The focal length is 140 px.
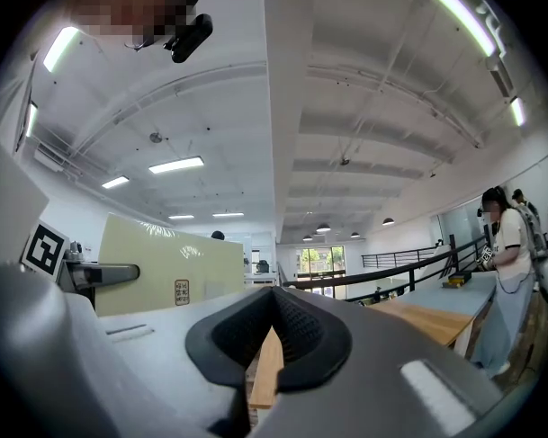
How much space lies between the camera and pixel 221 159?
10.199 ft

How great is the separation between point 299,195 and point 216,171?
2875 millimetres

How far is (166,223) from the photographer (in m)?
5.20

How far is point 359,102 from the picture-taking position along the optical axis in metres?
1.68

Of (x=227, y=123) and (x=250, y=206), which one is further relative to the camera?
(x=250, y=206)

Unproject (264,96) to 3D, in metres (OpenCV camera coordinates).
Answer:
(-0.153, -1.926, 1.703)

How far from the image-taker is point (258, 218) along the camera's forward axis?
582.1 cm

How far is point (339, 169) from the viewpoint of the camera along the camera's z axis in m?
3.59

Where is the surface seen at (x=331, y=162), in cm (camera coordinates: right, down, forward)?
(159.4, -156.2, 343.6)

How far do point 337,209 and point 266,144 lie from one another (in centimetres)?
443.6

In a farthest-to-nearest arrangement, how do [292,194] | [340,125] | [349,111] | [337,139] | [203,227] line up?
[203,227], [292,194], [337,139], [340,125], [349,111]

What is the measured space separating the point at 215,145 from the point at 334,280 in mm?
3227

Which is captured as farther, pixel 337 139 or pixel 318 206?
pixel 318 206

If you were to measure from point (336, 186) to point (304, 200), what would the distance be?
53.68 inches

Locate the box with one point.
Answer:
(165,264)

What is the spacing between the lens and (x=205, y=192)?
4584 millimetres

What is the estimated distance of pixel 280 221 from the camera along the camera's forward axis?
11.629 feet

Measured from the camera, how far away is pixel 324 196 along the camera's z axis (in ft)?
15.79
